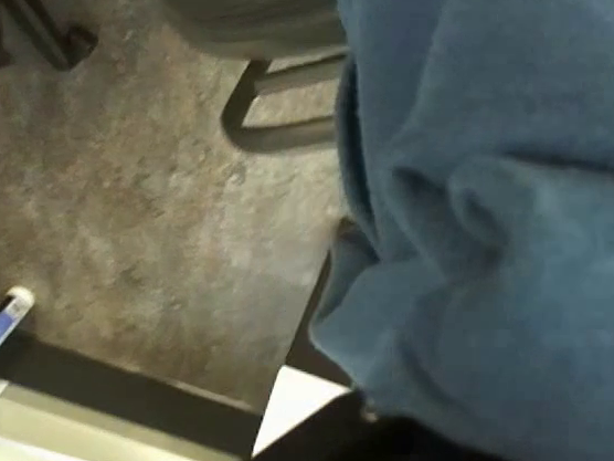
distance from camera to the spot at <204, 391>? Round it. Around 212 centimetres.
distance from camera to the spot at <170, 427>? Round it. Around 203 centimetres.
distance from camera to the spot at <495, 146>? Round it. Around 12 centimetres.
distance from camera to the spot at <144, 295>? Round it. Around 198 centimetres.
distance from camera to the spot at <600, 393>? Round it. Around 10 centimetres.
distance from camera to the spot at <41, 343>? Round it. Around 215 centimetres.
